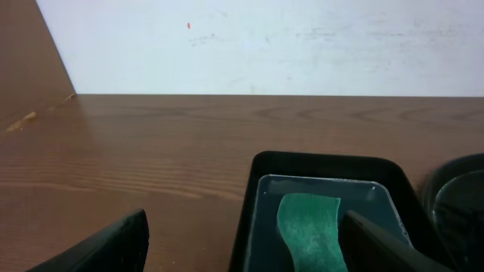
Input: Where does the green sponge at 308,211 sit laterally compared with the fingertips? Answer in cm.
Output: 6.8 right
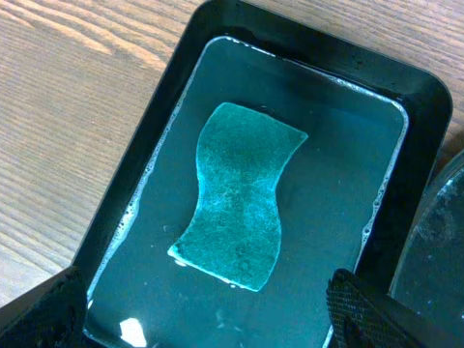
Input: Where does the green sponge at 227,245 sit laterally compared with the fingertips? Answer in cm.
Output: 1.4 right
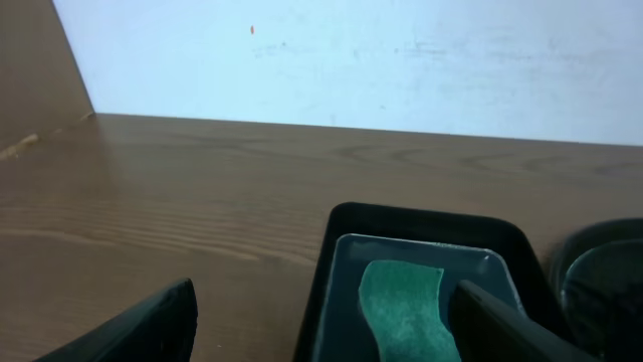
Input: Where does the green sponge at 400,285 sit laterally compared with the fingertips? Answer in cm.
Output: 6.1 right
